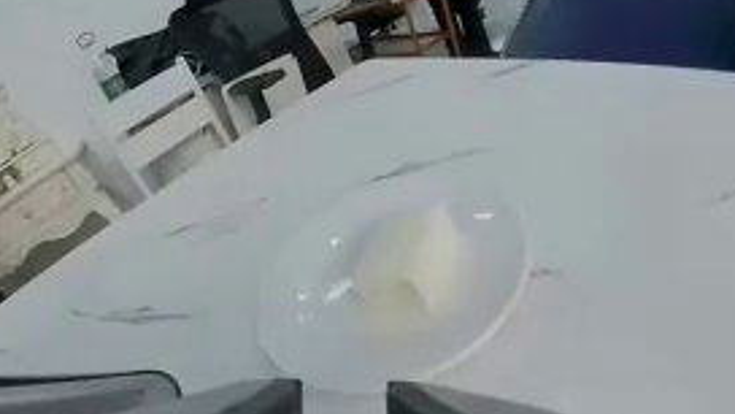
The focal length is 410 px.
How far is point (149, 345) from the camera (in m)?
0.250
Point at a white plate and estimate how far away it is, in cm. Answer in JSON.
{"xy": [317, 331], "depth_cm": 20.5}
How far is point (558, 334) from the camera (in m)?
0.148
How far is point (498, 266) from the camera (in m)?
0.189
